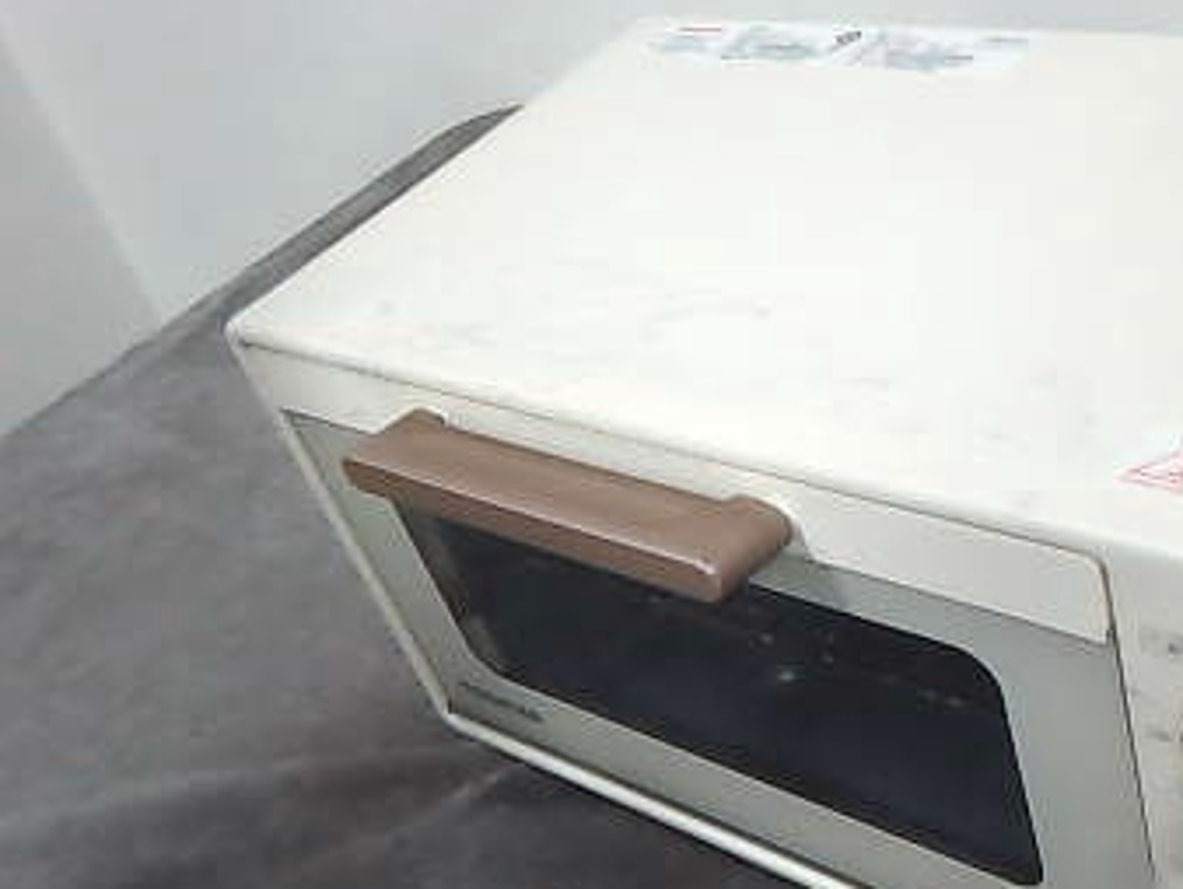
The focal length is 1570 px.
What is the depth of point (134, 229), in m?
1.566
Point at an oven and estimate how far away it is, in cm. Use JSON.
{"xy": [1072, 491], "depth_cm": 31.2}
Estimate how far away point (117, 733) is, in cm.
67.7
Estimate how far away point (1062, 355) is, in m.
0.347
